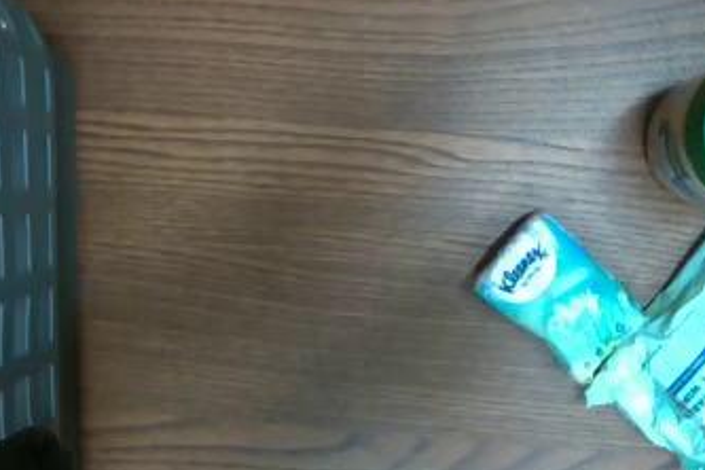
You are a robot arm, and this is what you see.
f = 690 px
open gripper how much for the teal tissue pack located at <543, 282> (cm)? Roughly 4.5 cm.
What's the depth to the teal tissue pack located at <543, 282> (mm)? Roughly 330 mm.
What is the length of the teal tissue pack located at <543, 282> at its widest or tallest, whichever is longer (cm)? Roughly 7.2 cm.
